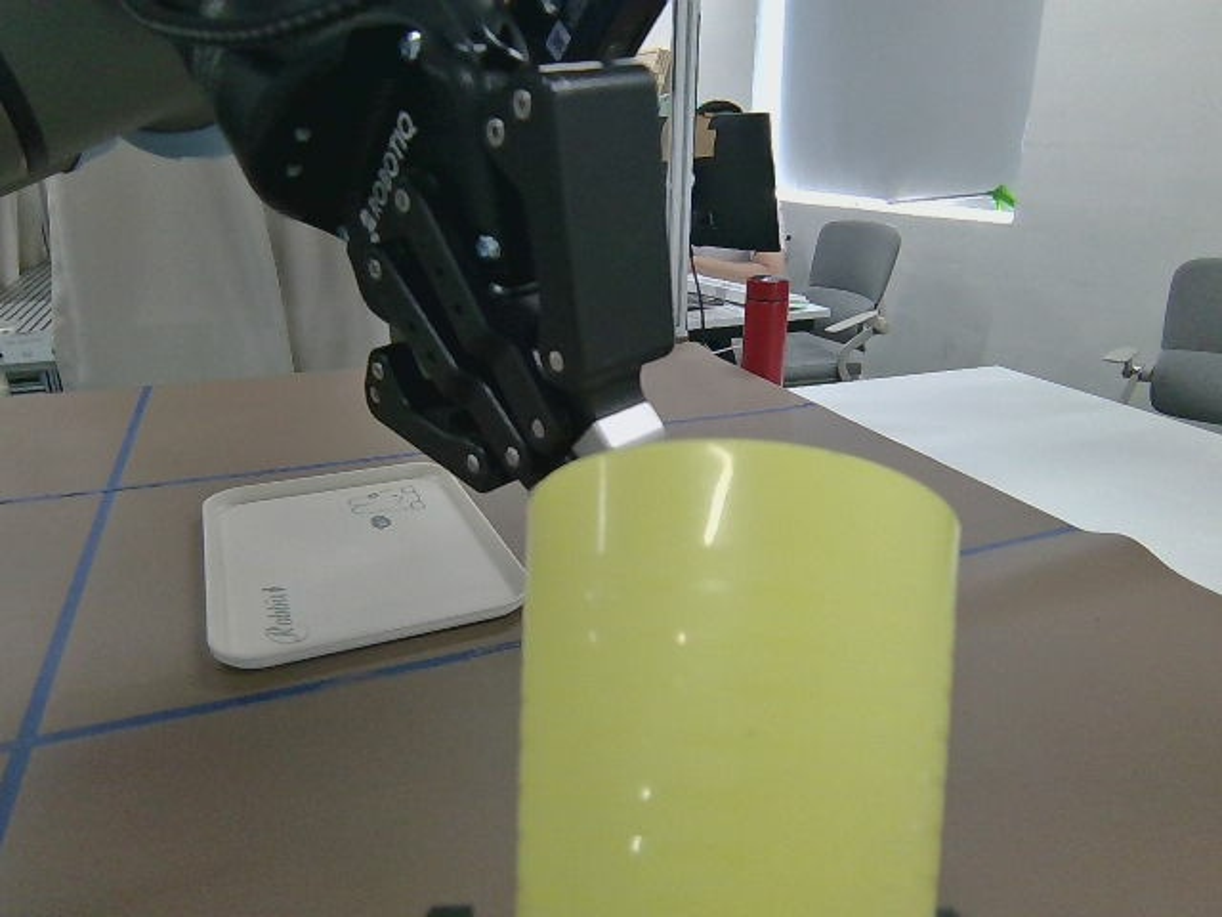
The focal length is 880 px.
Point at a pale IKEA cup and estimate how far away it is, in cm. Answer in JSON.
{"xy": [736, 644], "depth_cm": 12.5}
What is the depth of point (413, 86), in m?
0.241
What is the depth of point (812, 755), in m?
0.124
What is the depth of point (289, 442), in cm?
98.4
